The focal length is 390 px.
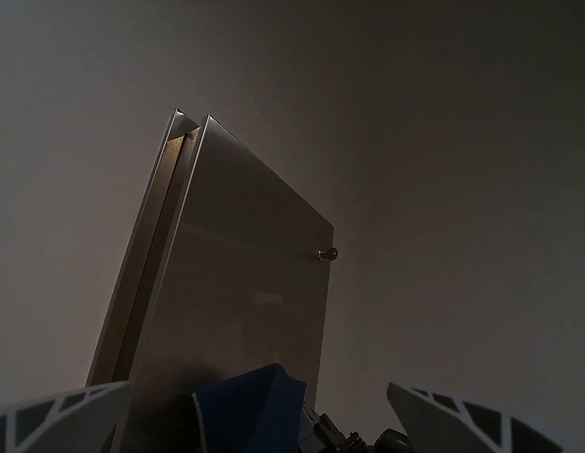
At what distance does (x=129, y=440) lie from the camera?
304 mm

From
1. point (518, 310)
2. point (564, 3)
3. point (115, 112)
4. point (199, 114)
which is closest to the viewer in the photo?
point (115, 112)

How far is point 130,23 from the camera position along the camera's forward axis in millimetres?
478

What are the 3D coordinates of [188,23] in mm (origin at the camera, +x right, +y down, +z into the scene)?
(-149, -303, 566)

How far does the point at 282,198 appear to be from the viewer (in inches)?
22.48

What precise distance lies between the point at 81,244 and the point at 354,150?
0.675 m

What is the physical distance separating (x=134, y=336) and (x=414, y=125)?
791mm

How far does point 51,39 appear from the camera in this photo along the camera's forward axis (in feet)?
1.262

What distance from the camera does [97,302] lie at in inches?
14.42

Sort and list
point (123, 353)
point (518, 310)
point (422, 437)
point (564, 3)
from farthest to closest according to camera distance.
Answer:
point (564, 3) > point (518, 310) > point (123, 353) > point (422, 437)

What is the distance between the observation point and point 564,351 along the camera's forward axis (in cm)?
56.7

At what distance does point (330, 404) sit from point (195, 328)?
0.371m

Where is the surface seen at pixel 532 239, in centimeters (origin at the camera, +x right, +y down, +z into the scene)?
(42.3, 1.6, 67.1)

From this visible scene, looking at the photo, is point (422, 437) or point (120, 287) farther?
point (120, 287)

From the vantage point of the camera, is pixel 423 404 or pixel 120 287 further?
pixel 120 287

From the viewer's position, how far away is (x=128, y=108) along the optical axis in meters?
0.450

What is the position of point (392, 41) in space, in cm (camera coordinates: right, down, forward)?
(27.6, -50.8, 108.1)

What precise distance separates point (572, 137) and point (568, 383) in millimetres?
444

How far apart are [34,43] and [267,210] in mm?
335

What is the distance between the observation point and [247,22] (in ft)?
2.253

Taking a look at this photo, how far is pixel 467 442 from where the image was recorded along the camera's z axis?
7.3 cm

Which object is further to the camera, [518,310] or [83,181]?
[518,310]

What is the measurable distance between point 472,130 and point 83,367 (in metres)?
0.834
